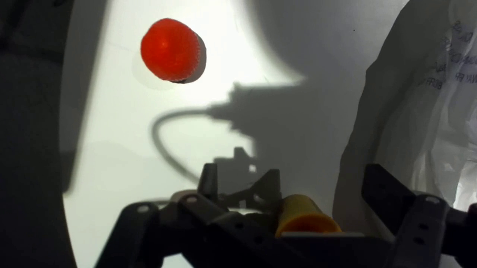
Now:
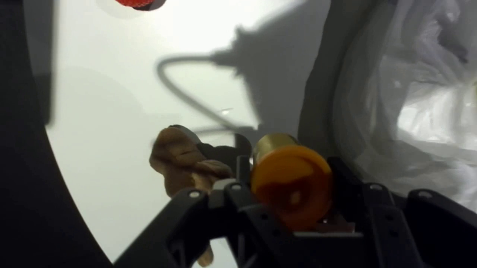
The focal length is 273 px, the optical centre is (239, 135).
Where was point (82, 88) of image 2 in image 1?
[108, 155]
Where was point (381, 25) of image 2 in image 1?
[423, 106]
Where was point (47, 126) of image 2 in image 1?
[64, 194]
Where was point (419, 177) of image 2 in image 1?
out of view
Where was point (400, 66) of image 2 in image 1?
[450, 149]
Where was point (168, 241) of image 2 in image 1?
on the gripper
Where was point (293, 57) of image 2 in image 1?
[328, 131]
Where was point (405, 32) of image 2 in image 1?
[454, 116]
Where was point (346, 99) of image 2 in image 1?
hidden
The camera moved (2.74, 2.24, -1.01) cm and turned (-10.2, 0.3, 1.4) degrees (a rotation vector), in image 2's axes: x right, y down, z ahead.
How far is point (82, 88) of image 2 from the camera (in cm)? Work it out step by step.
In image 1: (108, 155)
Lens distortion: small
With the camera's turn undone = (108, 155) rotated by (10.2, -0.3, -1.4) degrees = (106, 109)
Parallax in x = 106 - 82 = 24 px
Pixels from centre = 106 - 239 = -133 px
Depth = (focal length * move right - pixels from centre * move ahead) / parallax = (273 * 2.74 - (-133) * (-1.01)) / 24 = (748.02 - 134.33) / 24 = 613.69 / 24 = 25.6 cm
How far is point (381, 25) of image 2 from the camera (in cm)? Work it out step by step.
In image 1: (423, 106)
Lens distortion: small
With the camera's turn undone = (423, 106) rotated by (10.2, -0.3, -1.4) degrees = (426, 51)
Parallax in x = 426 - 381 = 45 px
Pixels from centre = 426 - 239 = 187 px
Depth = (focal length * move right - pixels from centre * move ahead) / parallax = (273 * 2.74 - 187 * (-1.01)) / 45 = (748.02 - (-188.87)) / 45 = 936.89 / 45 = 20.8 cm
